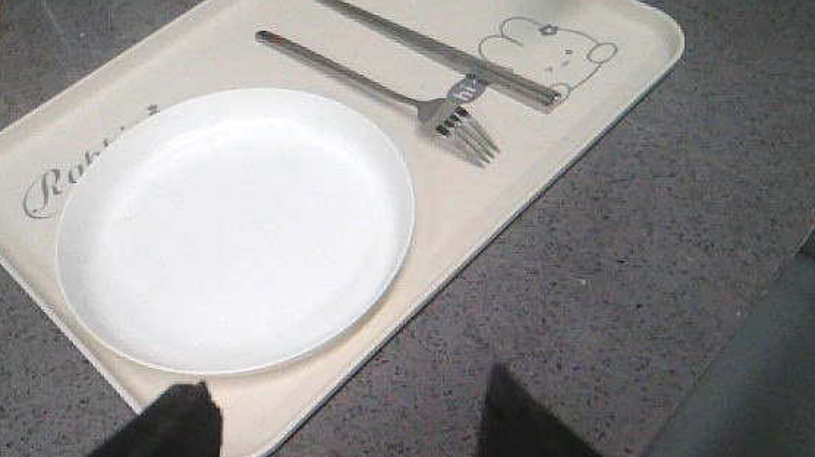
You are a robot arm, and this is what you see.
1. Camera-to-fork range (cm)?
Approx. 40 centimeters.
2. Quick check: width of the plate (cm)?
Approx. 18 centimeters.
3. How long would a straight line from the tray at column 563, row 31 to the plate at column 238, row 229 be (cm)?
Approx. 24 centimeters.
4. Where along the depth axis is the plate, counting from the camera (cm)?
Approx. 38 centimeters.
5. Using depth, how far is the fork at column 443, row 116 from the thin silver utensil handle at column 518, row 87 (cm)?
Approx. 6 centimeters.
